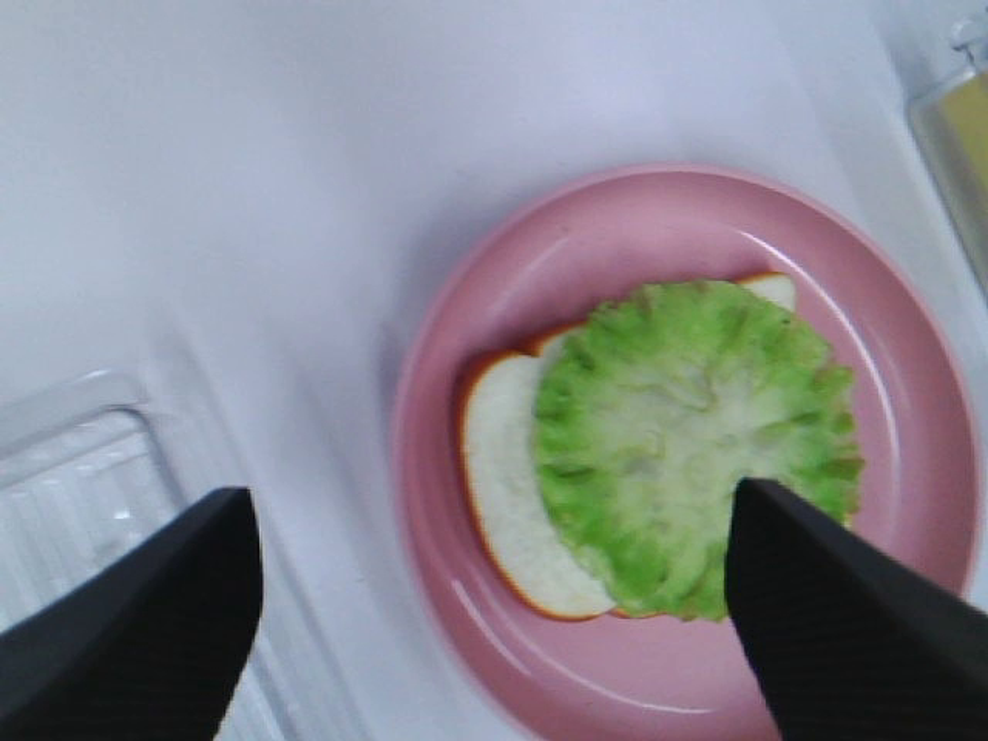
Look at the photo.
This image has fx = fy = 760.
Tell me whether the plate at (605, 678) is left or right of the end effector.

Right.

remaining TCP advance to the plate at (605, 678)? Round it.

4 in.

